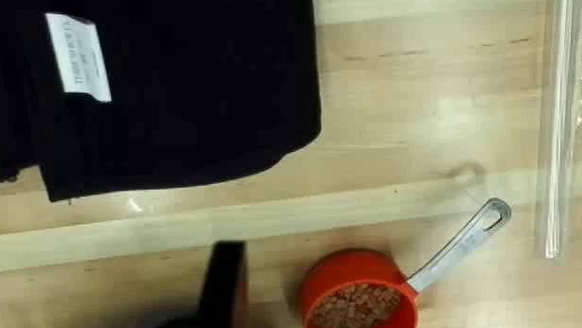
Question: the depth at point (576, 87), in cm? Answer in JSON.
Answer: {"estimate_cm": 38.9}

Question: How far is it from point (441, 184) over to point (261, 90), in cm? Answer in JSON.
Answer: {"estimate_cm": 14.3}

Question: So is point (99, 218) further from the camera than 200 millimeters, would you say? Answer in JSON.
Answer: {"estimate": true}

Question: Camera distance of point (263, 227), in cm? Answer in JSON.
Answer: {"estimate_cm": 42.6}

